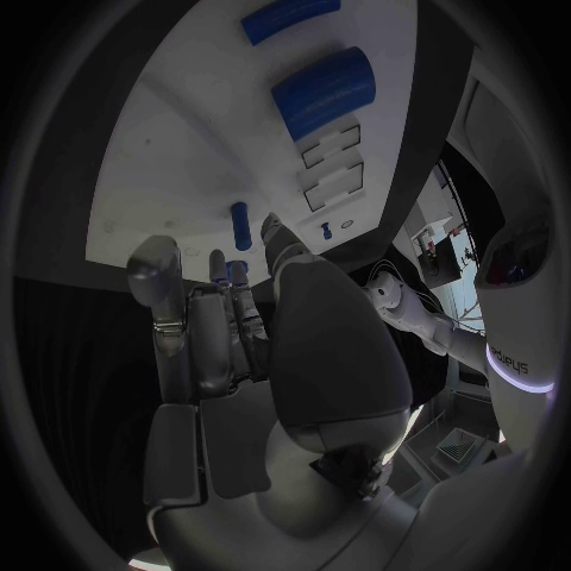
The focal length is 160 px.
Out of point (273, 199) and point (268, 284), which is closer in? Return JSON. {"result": "point (273, 199)"}
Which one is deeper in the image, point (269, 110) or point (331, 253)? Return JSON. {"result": "point (331, 253)"}
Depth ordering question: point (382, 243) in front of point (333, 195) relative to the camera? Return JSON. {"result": false}
